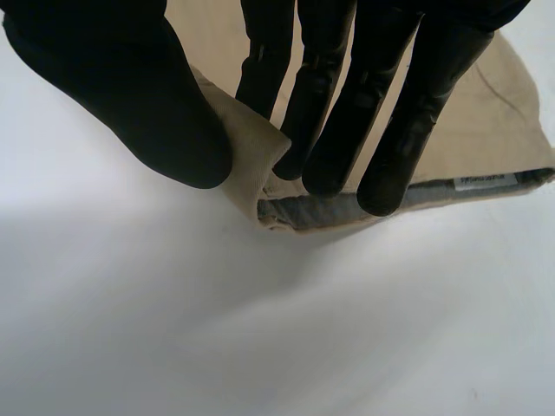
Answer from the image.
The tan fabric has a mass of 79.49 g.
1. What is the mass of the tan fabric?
The tan fabric has a mass of 79.49 g.
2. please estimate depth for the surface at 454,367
281 mm
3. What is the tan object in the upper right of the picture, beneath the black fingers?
A piece of tan fabric
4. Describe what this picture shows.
A black robotic hand with several fingers is gripping the edge of a tan piece of fabric with a grey inner edge, over a plain white surface.
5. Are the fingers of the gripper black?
Yes, the gripper's fingers are black.
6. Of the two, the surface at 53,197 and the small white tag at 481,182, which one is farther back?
the small white tag at 481,182
